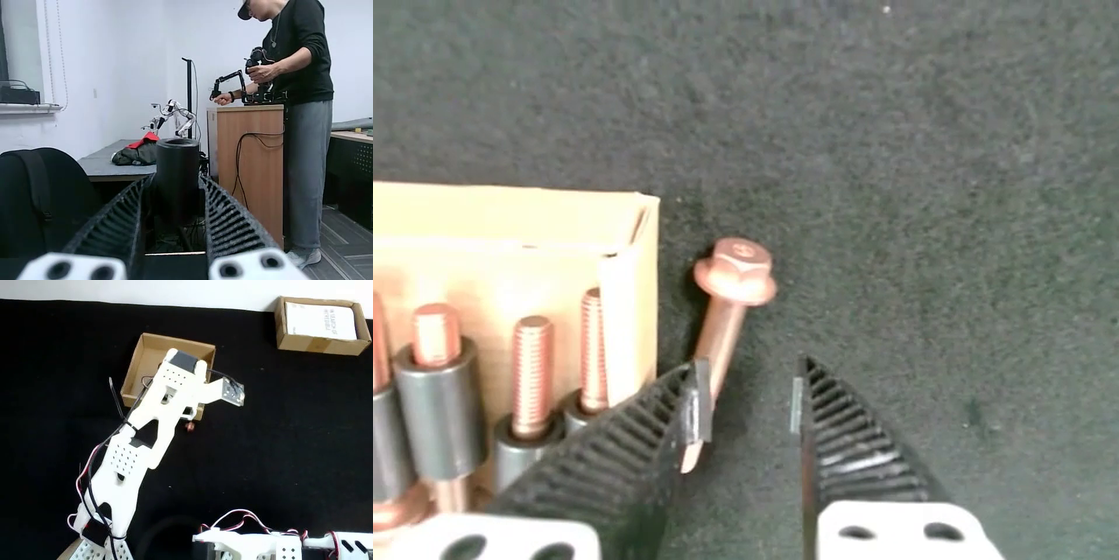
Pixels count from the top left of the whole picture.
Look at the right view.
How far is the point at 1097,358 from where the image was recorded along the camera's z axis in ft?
0.56

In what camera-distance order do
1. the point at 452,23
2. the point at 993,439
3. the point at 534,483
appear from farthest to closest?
the point at 993,439, the point at 452,23, the point at 534,483

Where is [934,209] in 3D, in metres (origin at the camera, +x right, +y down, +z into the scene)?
(0.050, -0.019, 0.143)

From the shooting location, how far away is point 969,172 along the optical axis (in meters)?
0.14

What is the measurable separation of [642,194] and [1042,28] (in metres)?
0.10

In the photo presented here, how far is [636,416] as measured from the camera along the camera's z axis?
99 millimetres

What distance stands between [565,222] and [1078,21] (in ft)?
0.43

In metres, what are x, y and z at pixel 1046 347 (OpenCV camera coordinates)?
(0.095, 0.022, 0.168)

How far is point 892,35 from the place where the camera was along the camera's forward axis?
0.12 m

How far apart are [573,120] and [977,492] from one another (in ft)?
0.60

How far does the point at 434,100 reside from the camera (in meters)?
0.12

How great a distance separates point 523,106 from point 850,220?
0.09 m

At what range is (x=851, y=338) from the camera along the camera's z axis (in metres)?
0.16

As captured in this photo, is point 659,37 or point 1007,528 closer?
point 659,37

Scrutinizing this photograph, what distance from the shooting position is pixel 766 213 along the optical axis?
0.14 metres

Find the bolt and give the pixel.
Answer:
[719,326]

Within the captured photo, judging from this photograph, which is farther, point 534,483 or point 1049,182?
point 1049,182

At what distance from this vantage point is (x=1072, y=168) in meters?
0.14
